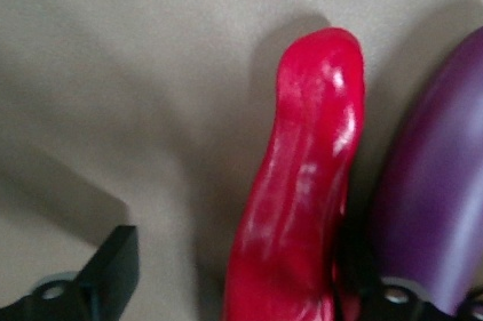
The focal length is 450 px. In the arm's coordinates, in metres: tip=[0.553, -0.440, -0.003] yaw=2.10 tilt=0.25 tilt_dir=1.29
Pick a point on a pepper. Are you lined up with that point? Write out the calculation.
Pepper: pixel (297, 206)
Going straight down, the gripper lands at: (237, 263)
Error right in the picture ≈ 0.016 m
Error up in the picture ≈ 0.037 m
Picture right, in the arm's axes = (cos(yaw), sin(yaw)) = (cos(2.10), sin(2.10)) = (-0.505, 0.863)
Picture up, in the arm's axes = (-sin(yaw), cos(yaw)) = (-0.863, -0.505)
Move = error right × picture right + error up × picture up = 0.016 × (-0.505, 0.863) + 0.037 × (-0.863, -0.505) = (-0.040, -0.005) m
New position = tip + move = (0.553, -0.440) + (-0.040, -0.005) = (0.513, -0.445) m
Length of the move = √((-0.040)² + (-0.005)²) = 0.040 m
Lined up (within 0.02 m)? 0.040 ≥ 0.02, so no
